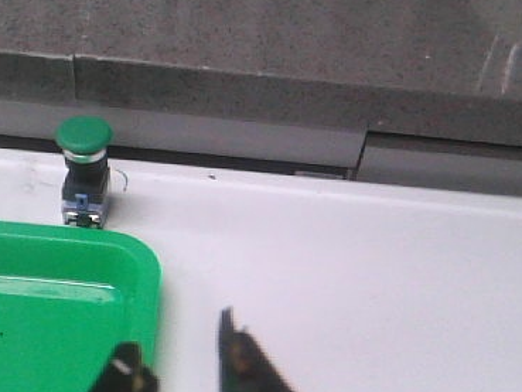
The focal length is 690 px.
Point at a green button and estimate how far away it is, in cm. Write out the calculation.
Position in the image: (84, 135)
Edge pixels: (55, 135), (112, 135)
Span in the image = 112 - 55 = 57 px
Actual span ≈ 3.8 cm
Depth = focal length × actual span / span in the image = 690 × 3.8 / 57 = 46.0 cm
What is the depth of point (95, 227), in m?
0.501
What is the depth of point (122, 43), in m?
0.524
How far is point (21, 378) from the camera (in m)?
0.408
